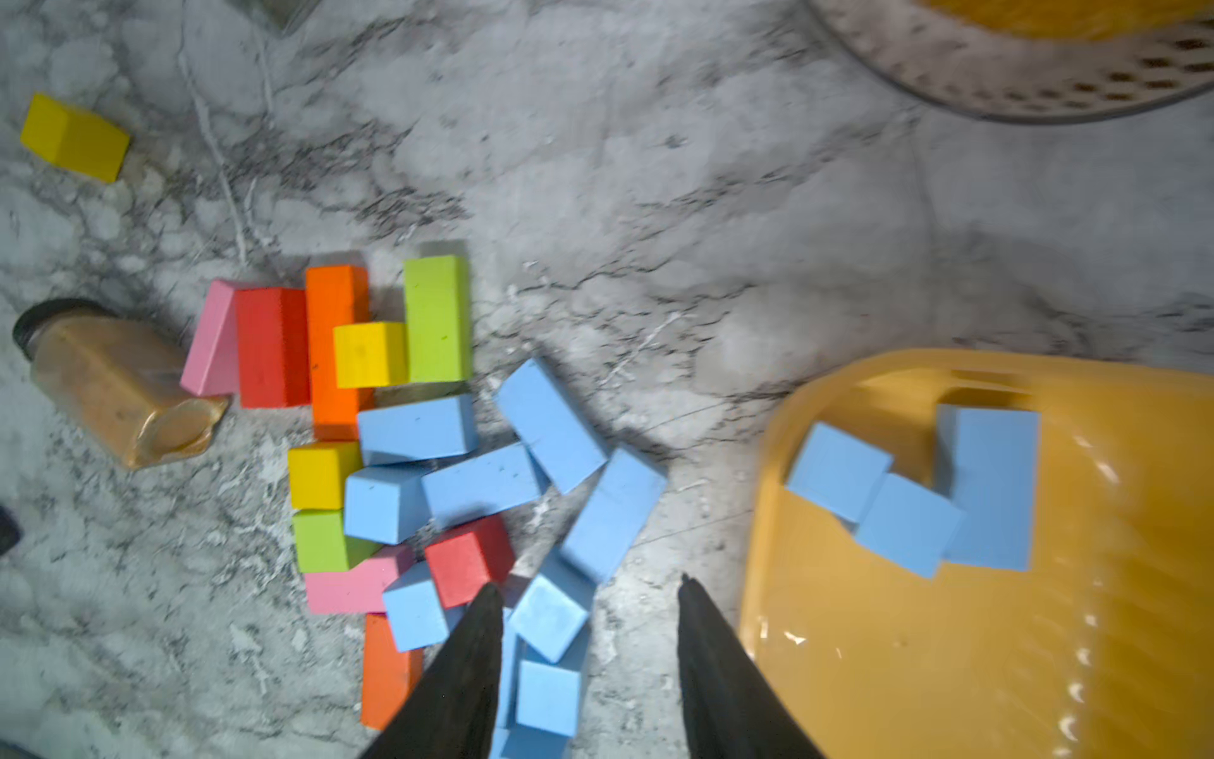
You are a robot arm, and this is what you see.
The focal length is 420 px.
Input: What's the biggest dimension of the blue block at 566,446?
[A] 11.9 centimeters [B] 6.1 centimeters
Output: B
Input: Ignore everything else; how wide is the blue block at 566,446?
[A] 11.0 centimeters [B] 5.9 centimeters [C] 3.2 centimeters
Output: C
